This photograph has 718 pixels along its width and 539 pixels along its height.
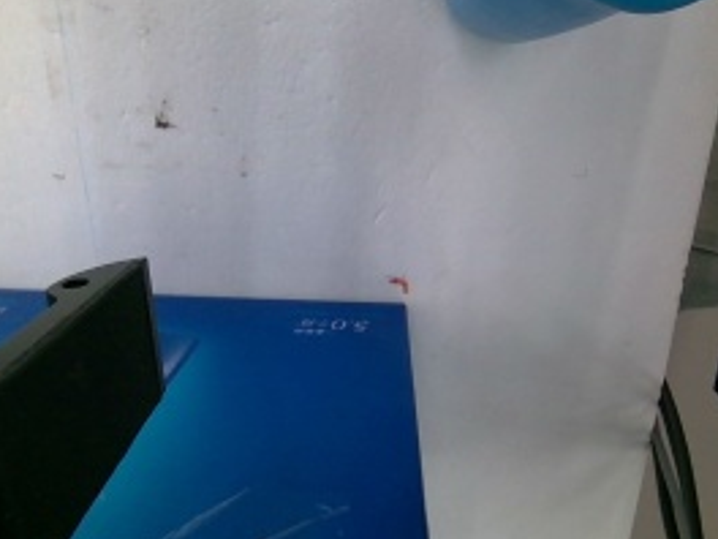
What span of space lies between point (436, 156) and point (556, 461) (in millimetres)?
186

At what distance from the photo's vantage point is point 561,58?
0.257m

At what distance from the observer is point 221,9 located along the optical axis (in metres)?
0.256

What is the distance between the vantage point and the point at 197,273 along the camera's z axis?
0.298 meters

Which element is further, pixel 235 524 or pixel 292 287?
pixel 292 287

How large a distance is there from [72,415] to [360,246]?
0.718 feet

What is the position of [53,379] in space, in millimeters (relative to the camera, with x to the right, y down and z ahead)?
(-37, 13, 72)

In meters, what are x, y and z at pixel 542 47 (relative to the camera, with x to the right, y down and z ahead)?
(0.081, -0.098, 0.256)

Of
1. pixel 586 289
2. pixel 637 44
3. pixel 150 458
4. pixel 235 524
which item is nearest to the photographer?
pixel 235 524

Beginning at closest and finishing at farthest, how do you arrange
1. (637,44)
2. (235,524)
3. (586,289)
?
(235,524) → (637,44) → (586,289)

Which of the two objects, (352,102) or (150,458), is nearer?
(150,458)

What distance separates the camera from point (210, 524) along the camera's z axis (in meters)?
0.162

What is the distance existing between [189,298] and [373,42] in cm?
15.2

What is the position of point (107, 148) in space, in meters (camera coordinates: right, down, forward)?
(-0.116, -0.056, 0.279)

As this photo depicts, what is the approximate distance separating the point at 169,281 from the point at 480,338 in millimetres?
160

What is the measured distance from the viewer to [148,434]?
19.8 cm

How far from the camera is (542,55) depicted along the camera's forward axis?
0.844 ft

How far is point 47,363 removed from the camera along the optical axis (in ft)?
0.235

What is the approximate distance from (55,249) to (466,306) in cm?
20.6

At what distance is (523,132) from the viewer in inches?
10.58

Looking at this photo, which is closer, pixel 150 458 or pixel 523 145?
pixel 150 458

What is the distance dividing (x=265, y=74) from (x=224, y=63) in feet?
0.060

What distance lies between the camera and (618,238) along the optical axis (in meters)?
0.284
